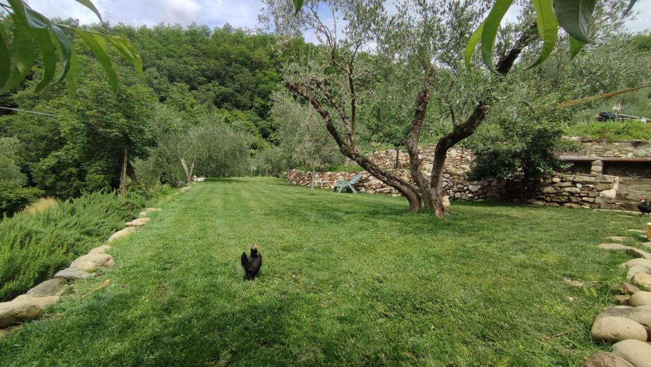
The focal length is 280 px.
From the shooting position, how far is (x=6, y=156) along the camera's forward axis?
1720cm

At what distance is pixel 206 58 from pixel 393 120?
177ft

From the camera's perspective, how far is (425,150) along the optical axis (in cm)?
1855

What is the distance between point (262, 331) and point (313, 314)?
540mm

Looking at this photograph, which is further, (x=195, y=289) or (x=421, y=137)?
(x=421, y=137)

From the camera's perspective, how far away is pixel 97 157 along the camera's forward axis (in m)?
12.4

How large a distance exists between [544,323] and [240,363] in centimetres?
272

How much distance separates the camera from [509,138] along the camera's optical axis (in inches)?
393

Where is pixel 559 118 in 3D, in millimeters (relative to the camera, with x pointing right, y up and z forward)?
(7689, 2125, 9219)

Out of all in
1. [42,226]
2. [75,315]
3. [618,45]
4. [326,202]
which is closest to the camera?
[75,315]

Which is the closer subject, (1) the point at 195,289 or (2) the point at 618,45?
(1) the point at 195,289

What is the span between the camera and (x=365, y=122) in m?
8.96

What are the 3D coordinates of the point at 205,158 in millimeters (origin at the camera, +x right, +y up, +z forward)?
(-10433, 2215, 24406)

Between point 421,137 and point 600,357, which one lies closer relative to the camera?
point 600,357

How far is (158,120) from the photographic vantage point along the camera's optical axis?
16.7m

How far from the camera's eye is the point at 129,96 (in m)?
11.7

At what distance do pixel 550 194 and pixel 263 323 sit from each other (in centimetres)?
1134

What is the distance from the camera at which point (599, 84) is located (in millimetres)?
6676

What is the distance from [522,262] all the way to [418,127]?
430cm

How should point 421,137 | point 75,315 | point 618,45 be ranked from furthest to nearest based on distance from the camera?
point 421,137
point 618,45
point 75,315

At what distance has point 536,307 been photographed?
9.32ft

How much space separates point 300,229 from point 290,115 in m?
16.5

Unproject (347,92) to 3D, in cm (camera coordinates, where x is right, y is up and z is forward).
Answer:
(63, 265, 816)
